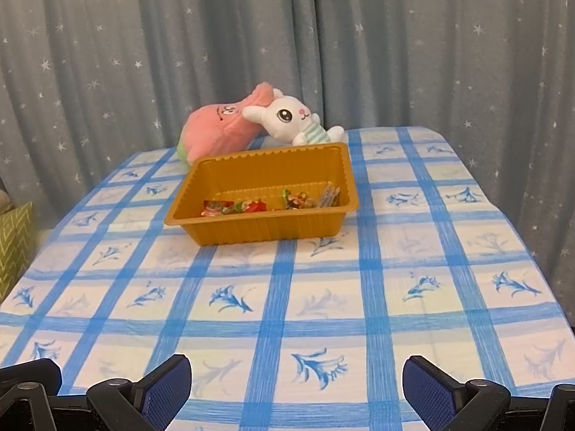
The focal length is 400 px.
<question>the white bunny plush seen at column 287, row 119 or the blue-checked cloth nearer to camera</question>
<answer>The blue-checked cloth.</answer>
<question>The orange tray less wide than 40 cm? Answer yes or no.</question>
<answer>Yes.</answer>
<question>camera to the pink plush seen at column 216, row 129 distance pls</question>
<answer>75.5 cm.</answer>
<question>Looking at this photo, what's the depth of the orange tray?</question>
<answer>69.0 cm.</answer>
